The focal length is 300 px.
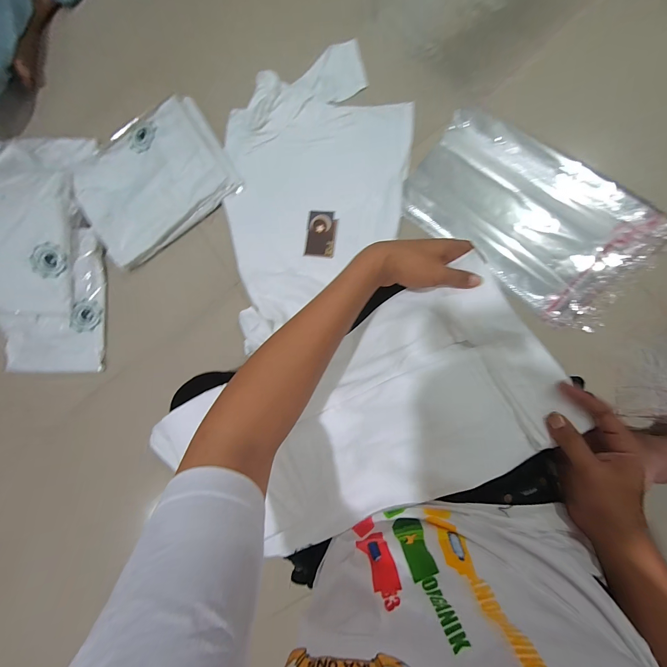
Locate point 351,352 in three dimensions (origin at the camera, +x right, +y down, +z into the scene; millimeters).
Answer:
(27, 29, 455)

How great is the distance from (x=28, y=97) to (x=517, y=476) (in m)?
1.286

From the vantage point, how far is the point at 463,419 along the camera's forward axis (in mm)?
356

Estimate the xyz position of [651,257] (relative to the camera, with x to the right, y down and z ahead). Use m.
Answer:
(0.540, -0.130, 0.504)

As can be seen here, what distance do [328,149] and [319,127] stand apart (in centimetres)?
5.1

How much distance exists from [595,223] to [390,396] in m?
0.494

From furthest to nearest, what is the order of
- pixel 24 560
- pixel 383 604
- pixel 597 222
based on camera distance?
pixel 24 560 → pixel 597 222 → pixel 383 604

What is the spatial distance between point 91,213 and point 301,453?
701mm

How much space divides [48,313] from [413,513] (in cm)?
83.3

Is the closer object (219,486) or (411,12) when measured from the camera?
(219,486)

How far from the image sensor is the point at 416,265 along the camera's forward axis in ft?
1.139

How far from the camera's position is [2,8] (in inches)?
26.07

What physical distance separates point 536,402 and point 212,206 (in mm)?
683

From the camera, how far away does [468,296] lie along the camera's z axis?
39.0 centimetres

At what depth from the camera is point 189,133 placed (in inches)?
25.44

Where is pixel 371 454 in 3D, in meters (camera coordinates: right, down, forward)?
(0.049, 0.157, 0.386)

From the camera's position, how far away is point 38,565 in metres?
1.100

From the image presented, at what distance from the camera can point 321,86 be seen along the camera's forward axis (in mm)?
621

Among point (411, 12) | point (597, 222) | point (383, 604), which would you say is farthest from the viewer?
point (411, 12)

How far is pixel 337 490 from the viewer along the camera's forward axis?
15.62 inches

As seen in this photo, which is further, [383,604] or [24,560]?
[24,560]

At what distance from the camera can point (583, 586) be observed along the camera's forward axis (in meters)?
0.276

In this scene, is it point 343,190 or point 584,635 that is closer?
point 584,635
